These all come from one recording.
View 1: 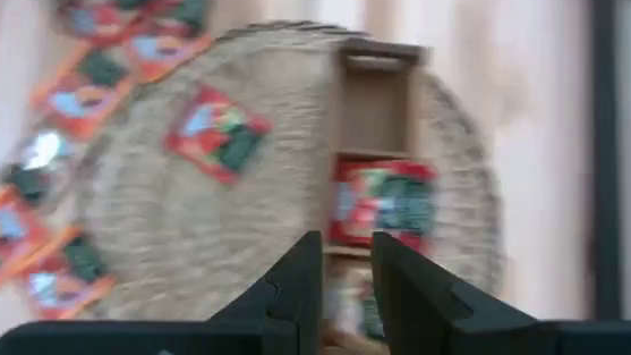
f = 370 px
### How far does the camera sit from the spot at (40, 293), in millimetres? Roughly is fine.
309 mm.

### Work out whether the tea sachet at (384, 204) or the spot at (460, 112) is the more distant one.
The spot at (460, 112).

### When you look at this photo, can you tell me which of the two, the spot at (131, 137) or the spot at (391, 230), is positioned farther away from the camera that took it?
The spot at (131, 137).

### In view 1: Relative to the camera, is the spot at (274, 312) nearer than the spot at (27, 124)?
Yes.

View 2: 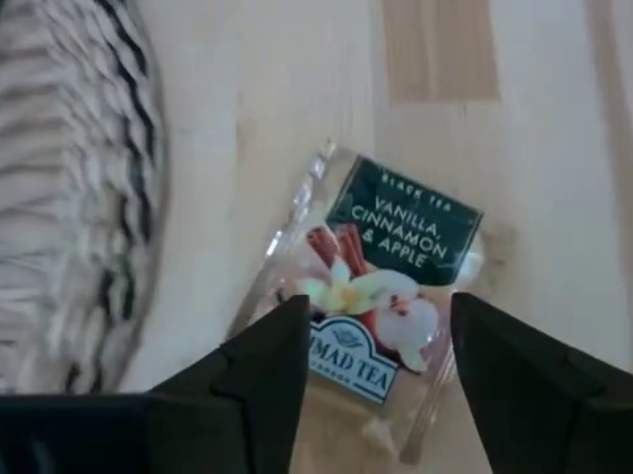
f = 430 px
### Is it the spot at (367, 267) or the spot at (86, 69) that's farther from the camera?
The spot at (86, 69).

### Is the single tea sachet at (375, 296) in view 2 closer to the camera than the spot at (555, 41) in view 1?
Yes.

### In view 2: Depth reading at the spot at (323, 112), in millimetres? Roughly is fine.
145 mm.

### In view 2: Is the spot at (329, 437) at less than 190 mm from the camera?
Yes.

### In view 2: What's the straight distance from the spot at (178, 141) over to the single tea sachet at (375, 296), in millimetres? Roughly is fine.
83 mm.

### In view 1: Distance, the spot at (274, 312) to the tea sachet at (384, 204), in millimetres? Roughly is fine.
232 mm.

